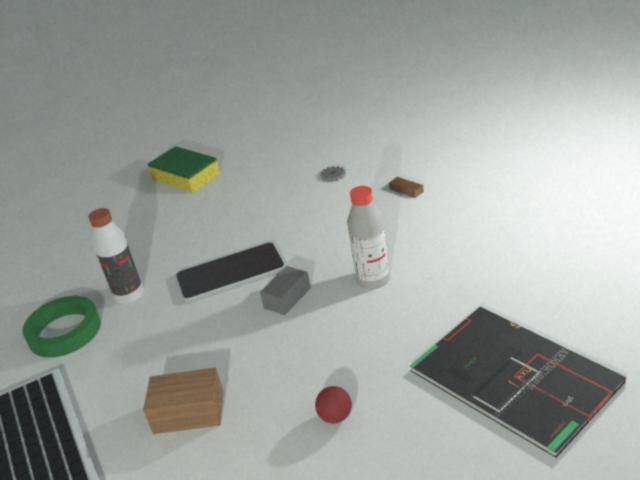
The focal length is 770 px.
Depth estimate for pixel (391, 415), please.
approximately 89 cm
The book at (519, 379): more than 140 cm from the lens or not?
no
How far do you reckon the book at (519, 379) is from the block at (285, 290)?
approximately 34 cm
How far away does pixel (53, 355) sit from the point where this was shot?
approximately 106 cm
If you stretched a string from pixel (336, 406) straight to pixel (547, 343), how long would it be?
approximately 27 cm
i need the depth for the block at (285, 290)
approximately 106 cm
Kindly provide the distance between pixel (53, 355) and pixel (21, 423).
approximately 13 cm
